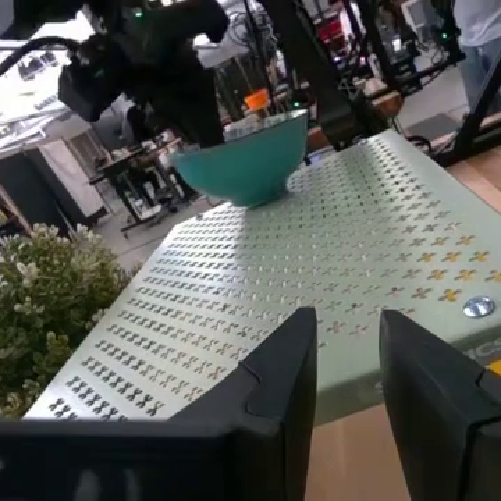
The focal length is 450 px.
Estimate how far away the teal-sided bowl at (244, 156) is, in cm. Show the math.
Physical size ≈ 9.0 cm
Edges: (193, 189), (306, 137)
Apparent size = sqrt((306 - 193)^2 + (189 - 137)^2) = 124 px
Distance from the camera = focal length * physical size / apparent size = 450 * 9.0 / 124 = 32.7 cm
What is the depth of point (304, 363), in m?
0.076
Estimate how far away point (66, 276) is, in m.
0.345
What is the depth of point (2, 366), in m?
0.308
